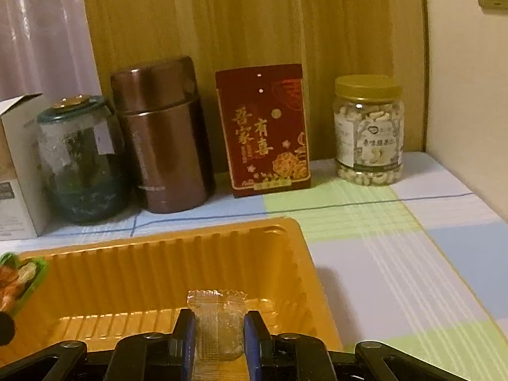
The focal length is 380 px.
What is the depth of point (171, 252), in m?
0.314
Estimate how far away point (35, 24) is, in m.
1.140
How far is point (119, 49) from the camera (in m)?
0.477
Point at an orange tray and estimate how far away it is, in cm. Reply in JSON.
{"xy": [101, 293], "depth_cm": 32.9}
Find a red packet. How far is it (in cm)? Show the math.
Position in the image: (263, 117)
Endpoints: (224, 134), (305, 123)
Size in pixels = √((305 - 224)² + (134 - 123)²) = 82 px
Real size ≈ 10.2 cm
Depth = focal length · real size / size in pixels = 380 · 10.2 / 82 = 47.3 cm
